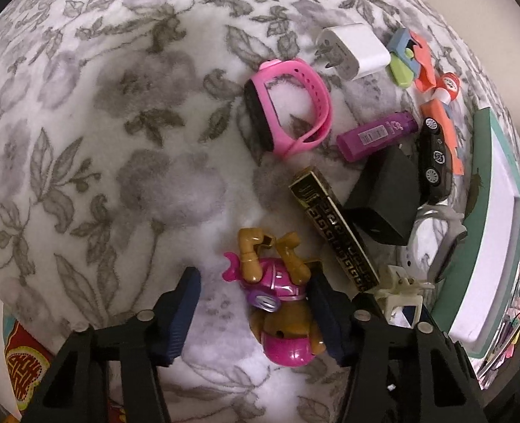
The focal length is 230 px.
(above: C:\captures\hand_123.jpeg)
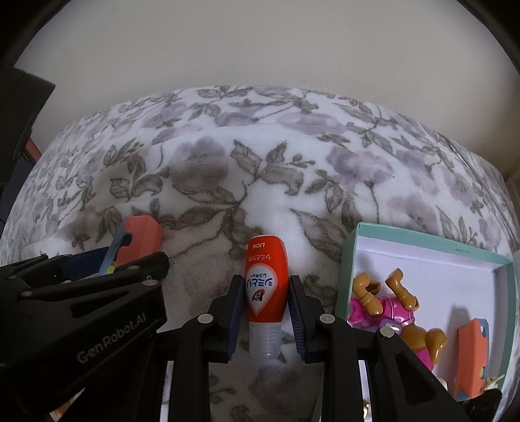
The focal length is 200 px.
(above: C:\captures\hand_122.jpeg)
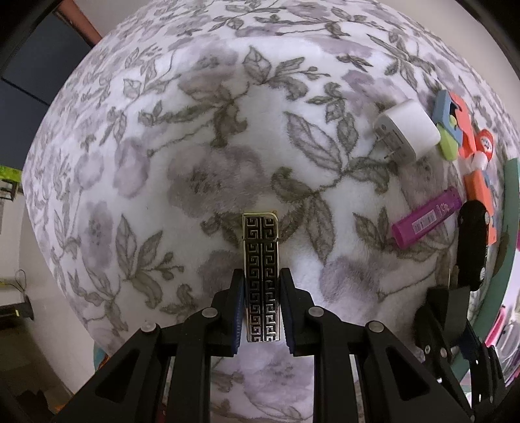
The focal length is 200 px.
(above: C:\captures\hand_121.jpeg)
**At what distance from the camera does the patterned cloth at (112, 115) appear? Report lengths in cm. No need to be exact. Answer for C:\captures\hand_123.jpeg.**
11cm

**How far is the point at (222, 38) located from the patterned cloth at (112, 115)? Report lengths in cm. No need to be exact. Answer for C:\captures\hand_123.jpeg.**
9cm

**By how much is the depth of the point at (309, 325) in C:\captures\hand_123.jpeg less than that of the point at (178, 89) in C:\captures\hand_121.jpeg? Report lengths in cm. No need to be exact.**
5cm

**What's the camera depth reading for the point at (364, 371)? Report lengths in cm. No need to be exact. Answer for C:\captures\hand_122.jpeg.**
9cm

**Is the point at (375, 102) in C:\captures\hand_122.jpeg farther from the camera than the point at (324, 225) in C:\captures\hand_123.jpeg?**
Yes

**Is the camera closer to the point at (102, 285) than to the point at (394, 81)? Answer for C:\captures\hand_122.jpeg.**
Yes

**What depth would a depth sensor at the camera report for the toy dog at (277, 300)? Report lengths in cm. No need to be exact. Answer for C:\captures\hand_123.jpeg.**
11cm

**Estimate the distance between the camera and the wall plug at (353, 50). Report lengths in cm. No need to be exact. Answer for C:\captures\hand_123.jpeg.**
11cm

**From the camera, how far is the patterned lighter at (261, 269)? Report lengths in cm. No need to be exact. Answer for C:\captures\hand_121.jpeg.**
11cm

